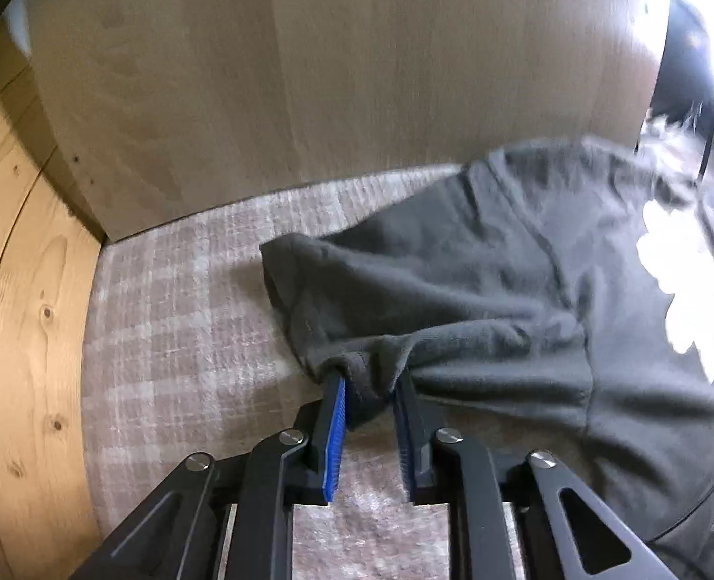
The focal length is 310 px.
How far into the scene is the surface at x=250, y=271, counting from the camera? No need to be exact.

18 cm.

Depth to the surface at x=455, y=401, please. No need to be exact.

13 cm.

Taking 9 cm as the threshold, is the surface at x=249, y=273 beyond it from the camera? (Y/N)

Y.

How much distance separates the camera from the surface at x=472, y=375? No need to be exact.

13 cm.

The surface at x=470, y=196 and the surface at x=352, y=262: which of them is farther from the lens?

The surface at x=470, y=196.

